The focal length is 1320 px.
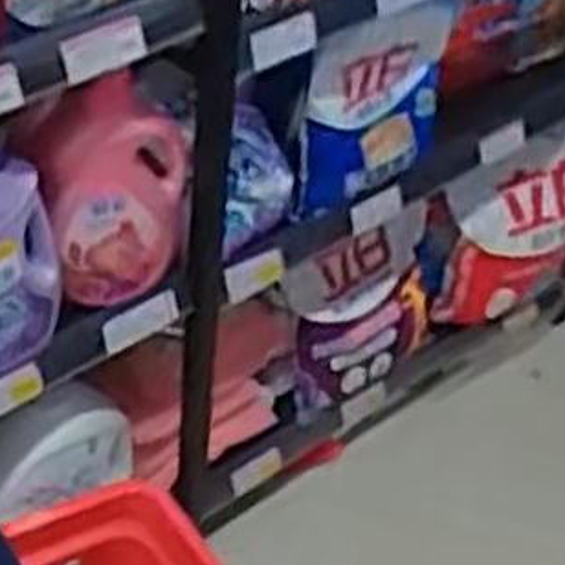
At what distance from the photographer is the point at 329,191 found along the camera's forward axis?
5.609ft

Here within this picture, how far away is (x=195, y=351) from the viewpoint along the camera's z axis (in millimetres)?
1708

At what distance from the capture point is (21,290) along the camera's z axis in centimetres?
138.6

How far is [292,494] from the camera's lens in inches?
87.99

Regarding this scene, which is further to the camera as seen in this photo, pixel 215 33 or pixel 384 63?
pixel 384 63

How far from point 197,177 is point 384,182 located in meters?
0.335

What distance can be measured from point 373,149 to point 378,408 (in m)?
0.491

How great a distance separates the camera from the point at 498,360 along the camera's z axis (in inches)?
88.07

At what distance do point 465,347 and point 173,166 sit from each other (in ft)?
2.794

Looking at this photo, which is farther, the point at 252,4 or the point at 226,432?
the point at 226,432

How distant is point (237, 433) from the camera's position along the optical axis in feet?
6.574

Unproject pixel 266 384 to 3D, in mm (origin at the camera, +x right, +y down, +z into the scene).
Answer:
(-23, 152, 1979)

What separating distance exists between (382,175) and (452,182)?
8.43 inches

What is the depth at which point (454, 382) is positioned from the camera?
2227 millimetres

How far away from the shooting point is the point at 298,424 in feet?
6.576

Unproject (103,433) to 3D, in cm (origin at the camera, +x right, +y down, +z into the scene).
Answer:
(-23.2, 19.7, 170.2)

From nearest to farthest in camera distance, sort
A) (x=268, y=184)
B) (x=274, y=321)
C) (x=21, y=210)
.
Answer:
1. (x=21, y=210)
2. (x=268, y=184)
3. (x=274, y=321)

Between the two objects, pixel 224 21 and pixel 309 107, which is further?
pixel 309 107

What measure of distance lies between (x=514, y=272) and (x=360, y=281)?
30.1cm

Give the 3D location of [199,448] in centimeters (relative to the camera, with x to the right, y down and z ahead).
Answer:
(-11.2, 22.3, 176.4)

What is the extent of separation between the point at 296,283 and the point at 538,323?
53.2 centimetres

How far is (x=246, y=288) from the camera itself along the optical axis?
1.644 meters

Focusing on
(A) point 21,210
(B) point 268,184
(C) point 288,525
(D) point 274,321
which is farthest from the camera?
(C) point 288,525
